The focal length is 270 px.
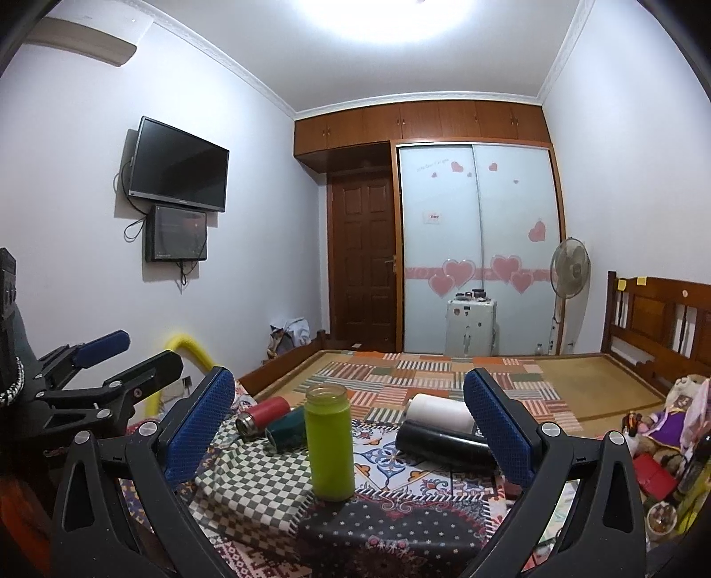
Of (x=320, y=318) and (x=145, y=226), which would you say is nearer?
(x=145, y=226)

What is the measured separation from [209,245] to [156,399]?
3.218 feet

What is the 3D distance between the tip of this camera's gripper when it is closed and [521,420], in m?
0.08

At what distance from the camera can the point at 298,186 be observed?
267.4 cm

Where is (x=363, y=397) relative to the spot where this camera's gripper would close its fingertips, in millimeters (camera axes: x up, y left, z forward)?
(-384, -63, 946)

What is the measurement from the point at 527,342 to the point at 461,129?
200.1cm

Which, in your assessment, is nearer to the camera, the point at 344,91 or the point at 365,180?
the point at 344,91

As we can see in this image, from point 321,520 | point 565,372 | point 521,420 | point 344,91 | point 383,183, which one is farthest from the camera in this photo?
point 383,183

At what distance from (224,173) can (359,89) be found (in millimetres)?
1510

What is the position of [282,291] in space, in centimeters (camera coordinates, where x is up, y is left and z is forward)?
(3.8, 59.5, 246.6)

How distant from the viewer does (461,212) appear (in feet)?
7.04

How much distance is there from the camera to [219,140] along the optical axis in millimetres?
1523

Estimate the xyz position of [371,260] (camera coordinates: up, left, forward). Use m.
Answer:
(0.387, -0.266, 3.072)

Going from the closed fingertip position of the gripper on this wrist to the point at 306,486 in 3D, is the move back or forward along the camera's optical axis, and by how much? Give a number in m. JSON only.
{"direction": "forward", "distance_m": 0.223}

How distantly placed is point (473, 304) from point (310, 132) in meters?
2.25

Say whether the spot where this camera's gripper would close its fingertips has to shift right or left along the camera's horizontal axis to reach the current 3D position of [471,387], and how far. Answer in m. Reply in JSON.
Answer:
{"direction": "right", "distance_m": 0.051}

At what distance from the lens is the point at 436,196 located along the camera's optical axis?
2.21 m

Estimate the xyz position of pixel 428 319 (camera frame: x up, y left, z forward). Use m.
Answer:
(-0.218, -0.710, 2.349)

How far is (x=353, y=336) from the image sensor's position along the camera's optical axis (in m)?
3.24

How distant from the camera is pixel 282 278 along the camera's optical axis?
2.45 m

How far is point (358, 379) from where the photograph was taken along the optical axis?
1273 mm

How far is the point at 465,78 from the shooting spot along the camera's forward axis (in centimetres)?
166.7

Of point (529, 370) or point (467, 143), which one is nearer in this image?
point (529, 370)

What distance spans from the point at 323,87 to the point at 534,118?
2.00 meters

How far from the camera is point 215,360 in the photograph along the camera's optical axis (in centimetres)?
161.4

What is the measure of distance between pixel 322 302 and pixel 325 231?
0.84m

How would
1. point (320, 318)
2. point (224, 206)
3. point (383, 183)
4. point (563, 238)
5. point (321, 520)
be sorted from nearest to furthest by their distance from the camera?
point (321, 520)
point (224, 206)
point (563, 238)
point (383, 183)
point (320, 318)
